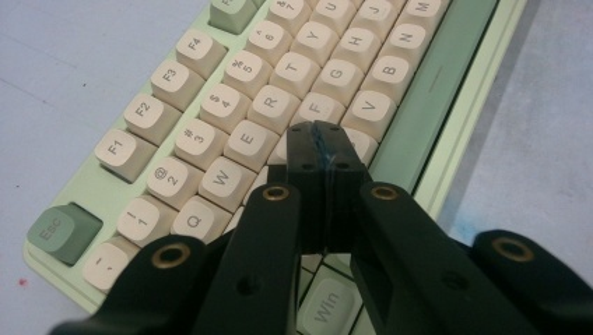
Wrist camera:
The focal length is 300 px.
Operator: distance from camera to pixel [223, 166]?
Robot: 11.8 cm
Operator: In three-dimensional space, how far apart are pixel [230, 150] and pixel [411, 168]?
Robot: 6.9 cm
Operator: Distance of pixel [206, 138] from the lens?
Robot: 12.1 cm
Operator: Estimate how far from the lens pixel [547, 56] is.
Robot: 14.6 cm
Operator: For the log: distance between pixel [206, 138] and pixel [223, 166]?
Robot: 1.4 cm
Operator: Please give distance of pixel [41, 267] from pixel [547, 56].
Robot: 24.3 cm
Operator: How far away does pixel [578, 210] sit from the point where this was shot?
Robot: 11.9 cm
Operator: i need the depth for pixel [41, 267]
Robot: 11.9 cm
